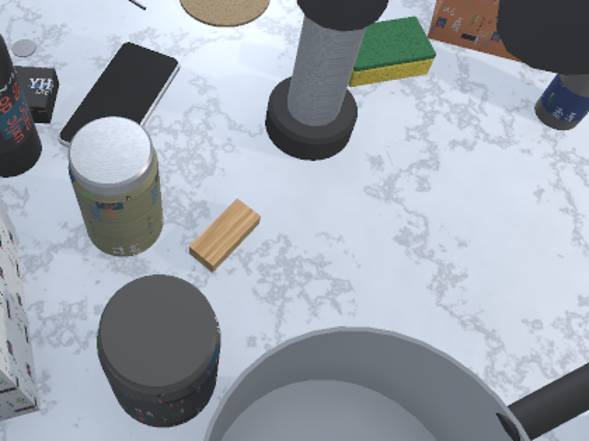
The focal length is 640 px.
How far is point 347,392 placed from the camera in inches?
20.22

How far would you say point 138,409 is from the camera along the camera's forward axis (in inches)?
17.00

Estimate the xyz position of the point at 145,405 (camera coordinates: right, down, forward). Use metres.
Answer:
(-0.097, 0.119, 0.412)

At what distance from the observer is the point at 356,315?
0.548 metres

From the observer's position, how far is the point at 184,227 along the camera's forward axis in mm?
563

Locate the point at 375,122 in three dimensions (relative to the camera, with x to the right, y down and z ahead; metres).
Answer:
(0.077, -0.097, 0.644)

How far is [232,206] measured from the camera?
562mm

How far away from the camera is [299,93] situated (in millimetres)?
559

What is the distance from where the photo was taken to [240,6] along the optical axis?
0.691 meters

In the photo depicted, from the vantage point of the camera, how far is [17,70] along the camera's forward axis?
0.585 m

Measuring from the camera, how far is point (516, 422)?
40.9cm
